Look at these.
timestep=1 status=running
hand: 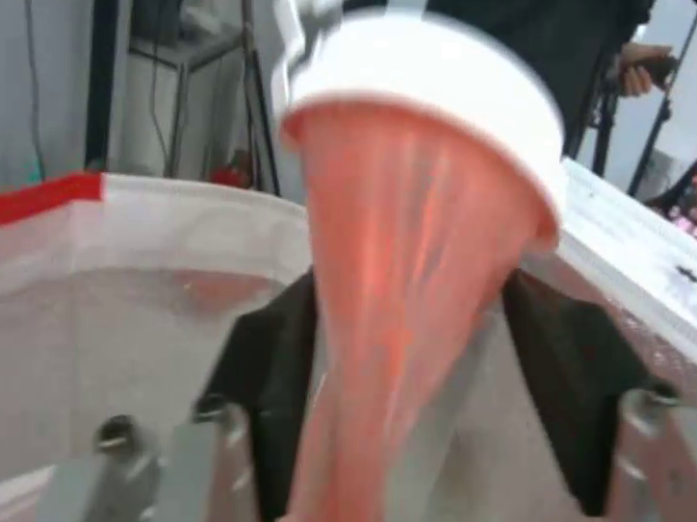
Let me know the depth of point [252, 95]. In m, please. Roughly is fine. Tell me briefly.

Around 2.6 meters.

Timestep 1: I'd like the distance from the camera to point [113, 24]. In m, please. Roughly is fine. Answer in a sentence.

It's about 1.2 meters away.

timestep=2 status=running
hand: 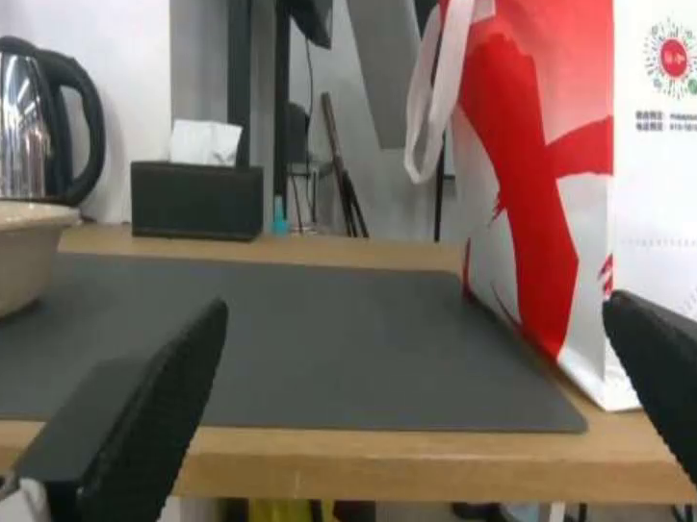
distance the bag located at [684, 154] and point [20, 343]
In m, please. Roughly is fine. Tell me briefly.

0.5 meters

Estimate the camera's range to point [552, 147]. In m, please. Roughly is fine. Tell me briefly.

Roughly 0.3 meters.

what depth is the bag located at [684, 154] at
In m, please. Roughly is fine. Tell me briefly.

0.3 meters or so.

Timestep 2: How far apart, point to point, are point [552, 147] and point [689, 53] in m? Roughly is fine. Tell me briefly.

About 0.1 meters apart.

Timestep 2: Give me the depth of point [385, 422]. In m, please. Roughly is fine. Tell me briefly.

Around 0.3 meters.

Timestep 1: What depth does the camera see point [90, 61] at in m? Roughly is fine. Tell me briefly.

Close to 1.2 meters.

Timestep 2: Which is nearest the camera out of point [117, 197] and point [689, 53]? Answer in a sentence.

Point [689, 53] is closer.

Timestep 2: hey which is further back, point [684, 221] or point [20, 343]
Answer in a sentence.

The more distant is point [20, 343].

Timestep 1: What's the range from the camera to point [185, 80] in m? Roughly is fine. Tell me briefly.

1.7 meters or so.

